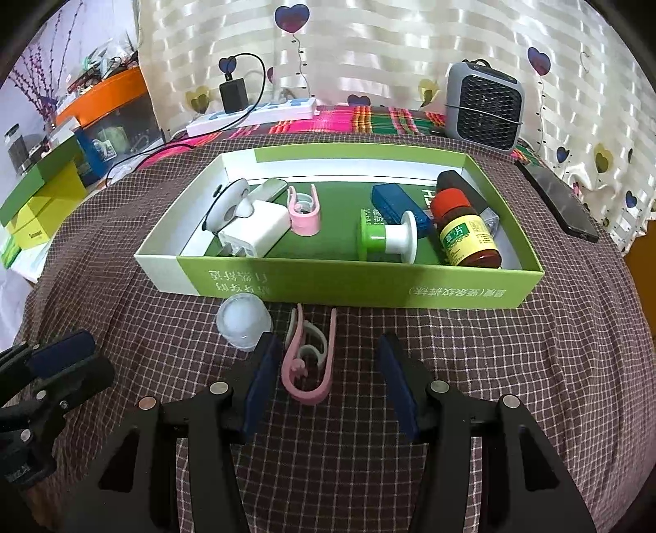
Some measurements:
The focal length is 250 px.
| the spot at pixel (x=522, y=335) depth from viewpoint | 4.5 in. |
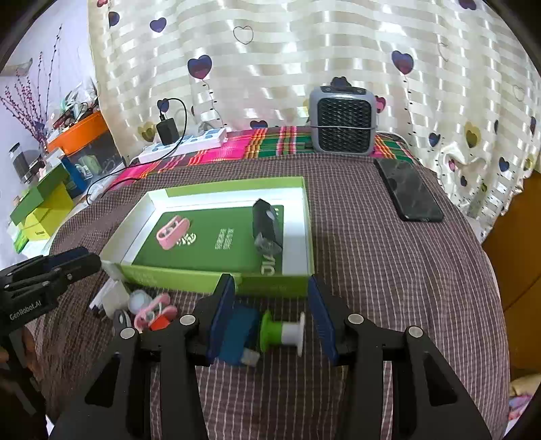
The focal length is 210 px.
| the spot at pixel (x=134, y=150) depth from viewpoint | 21.5 in. |
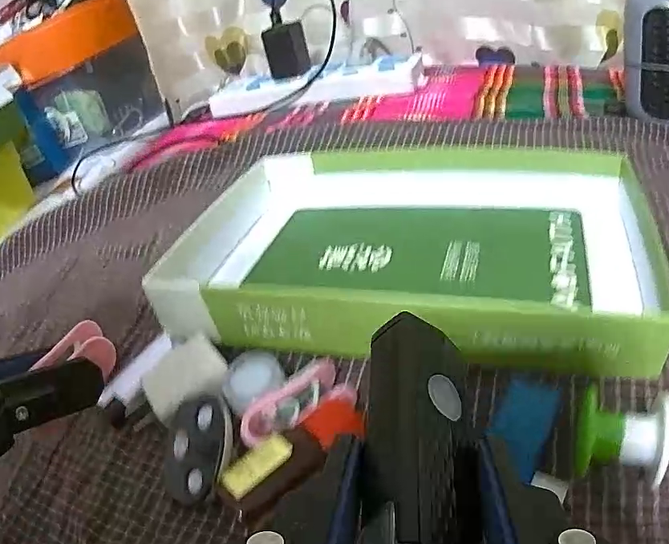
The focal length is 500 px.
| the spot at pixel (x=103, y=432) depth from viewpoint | 8.8 in. |
